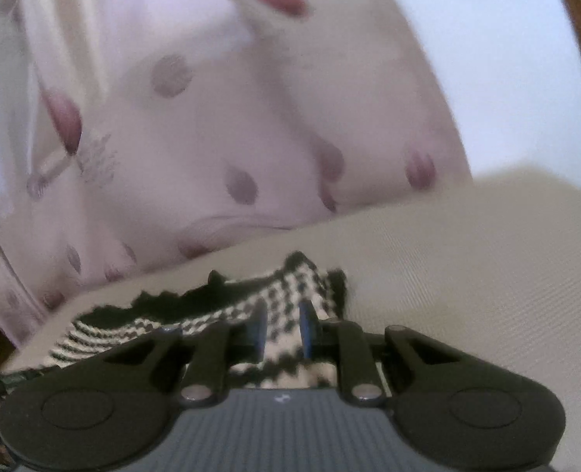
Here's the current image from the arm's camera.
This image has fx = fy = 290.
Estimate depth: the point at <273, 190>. Approximately 19.0 inches
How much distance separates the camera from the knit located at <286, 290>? Approximately 9.8 inches
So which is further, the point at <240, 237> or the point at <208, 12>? The point at <240, 237>
